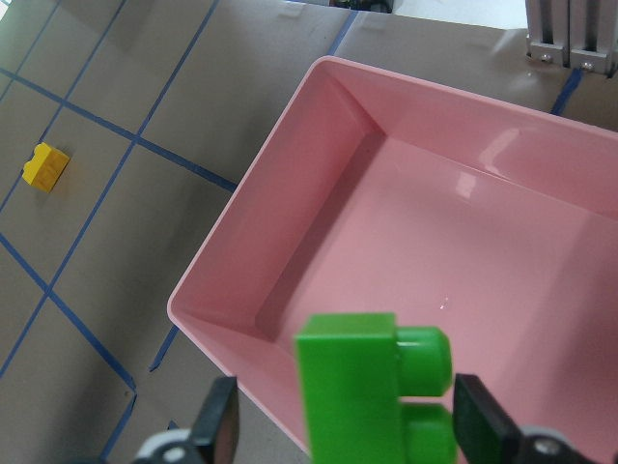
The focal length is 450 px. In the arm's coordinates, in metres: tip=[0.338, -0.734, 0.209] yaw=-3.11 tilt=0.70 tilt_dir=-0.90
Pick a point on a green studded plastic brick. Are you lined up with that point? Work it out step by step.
Green studded plastic brick: pixel (361, 362)
Spot straight below the gripper: (344, 393)
Gap right in the picture ≈ 0.011 m
Gap up in the picture ≈ 0.009 m
Picture right, in the arm's axes = (cos(yaw), sin(yaw)) = (cos(-3.11), sin(-3.11)) = (-1.000, -0.032)
Picture up, in the arm's axes = (-sin(yaw), cos(yaw)) = (0.032, -1.000)
Move = gap right × picture right + gap up × picture up = 0.011 × (-1.000, -0.032) + 0.009 × (0.032, -1.000) = (-0.011, -0.009) m
Target = tip + move = (0.338, -0.734) + (-0.011, -0.009) = (0.327, -0.743) m
Distance to move = √((-0.011)² + (-0.009)²) = 0.014 m
Lined up (within 0.02 m)? 0.014 < 0.02, so yes
